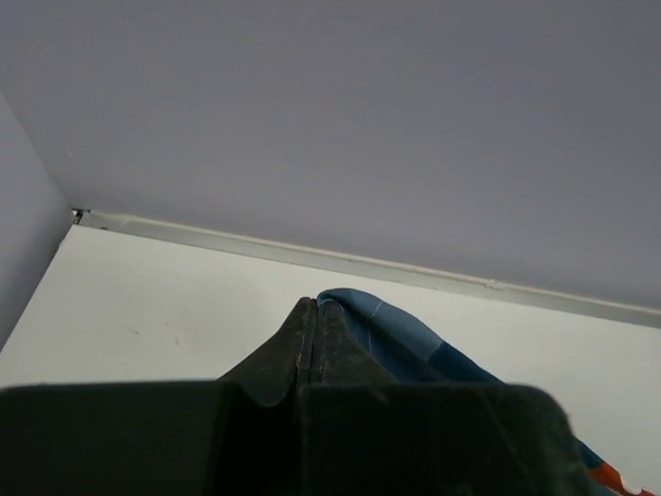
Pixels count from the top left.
(1) Find the depth of the spot at (614, 111).
Solution: about 0.385 m
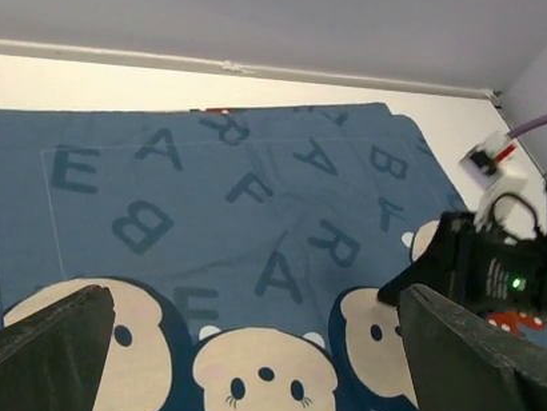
(2) Find the depth of the spot at (119, 248).
Solution: about 0.482 m
